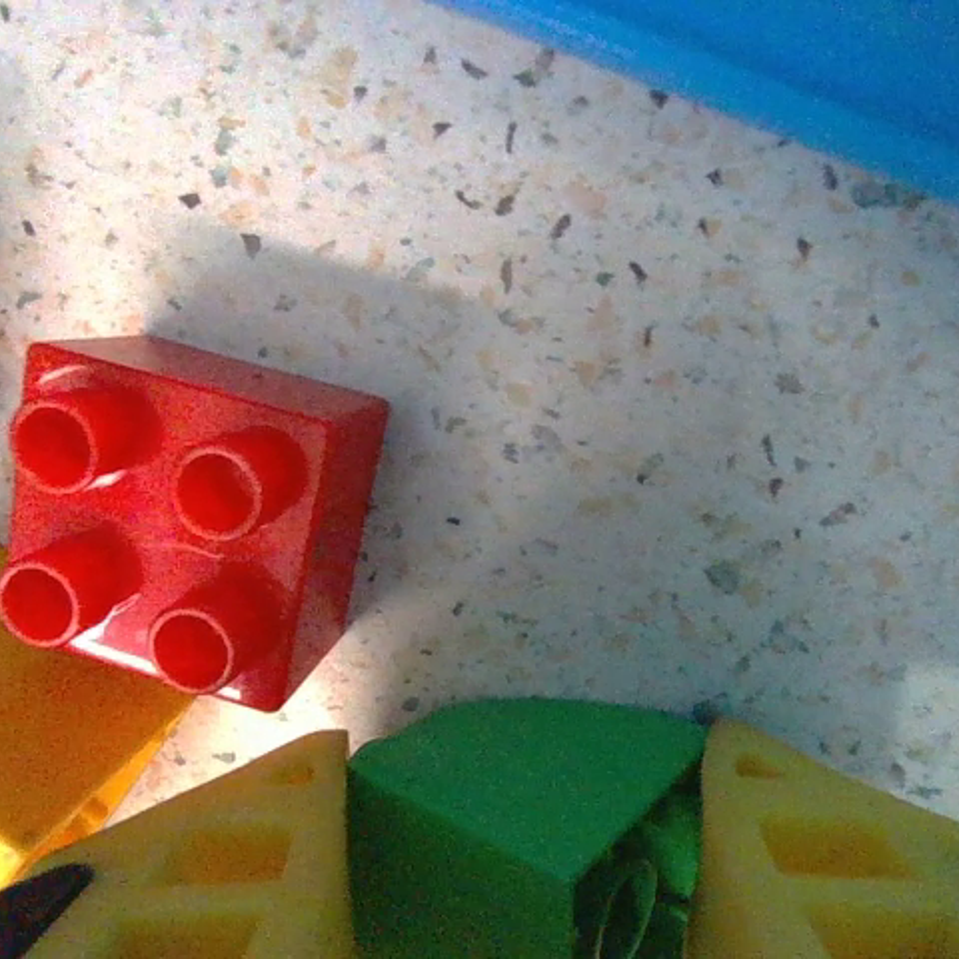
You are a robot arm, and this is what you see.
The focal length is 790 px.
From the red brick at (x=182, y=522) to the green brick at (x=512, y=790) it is 1.6 in.
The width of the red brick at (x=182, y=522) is 1.4 in.
